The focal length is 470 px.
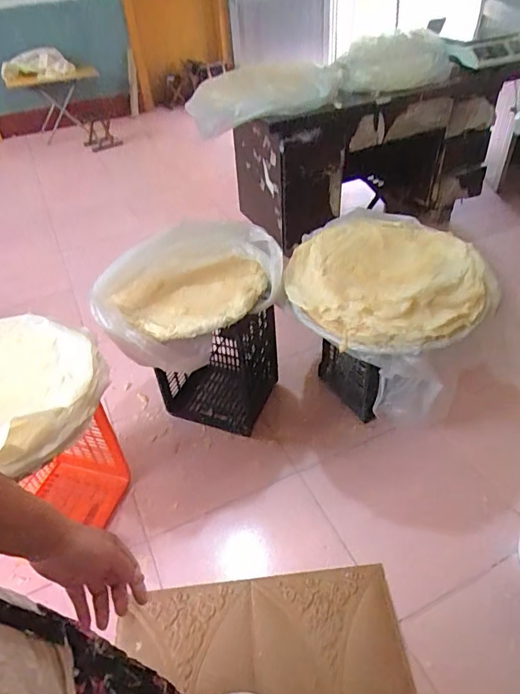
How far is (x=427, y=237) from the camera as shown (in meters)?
1.388

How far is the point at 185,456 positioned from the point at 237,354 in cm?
41.0

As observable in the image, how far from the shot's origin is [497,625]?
122.5 cm

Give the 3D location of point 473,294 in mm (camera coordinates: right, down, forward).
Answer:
(583, -144, 1296)

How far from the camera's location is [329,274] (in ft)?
4.448

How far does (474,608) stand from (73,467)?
124.4 cm

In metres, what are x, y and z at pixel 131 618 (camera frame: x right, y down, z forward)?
(-0.326, 0.689, 1.203)

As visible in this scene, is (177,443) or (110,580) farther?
(177,443)

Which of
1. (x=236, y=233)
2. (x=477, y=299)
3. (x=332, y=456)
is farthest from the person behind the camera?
(x=332, y=456)

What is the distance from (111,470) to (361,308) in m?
0.934

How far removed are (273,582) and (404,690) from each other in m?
0.388

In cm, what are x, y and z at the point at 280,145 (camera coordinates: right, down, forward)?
(8.3, -81.8, 192.7)

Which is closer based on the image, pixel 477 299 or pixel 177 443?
pixel 477 299

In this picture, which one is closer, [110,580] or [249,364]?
[110,580]

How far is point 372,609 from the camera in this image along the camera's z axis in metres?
1.221

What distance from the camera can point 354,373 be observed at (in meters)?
1.714

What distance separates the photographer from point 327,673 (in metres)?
1.141

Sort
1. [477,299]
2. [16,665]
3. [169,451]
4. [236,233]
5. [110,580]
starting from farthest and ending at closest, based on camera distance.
[169,451] → [236,233] → [477,299] → [110,580] → [16,665]

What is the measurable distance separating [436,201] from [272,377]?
1446 mm

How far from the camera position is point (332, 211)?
237.1 centimetres

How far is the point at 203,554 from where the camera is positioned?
136.0 centimetres

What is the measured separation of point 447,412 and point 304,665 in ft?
3.203

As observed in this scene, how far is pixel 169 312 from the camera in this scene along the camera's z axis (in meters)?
1.375
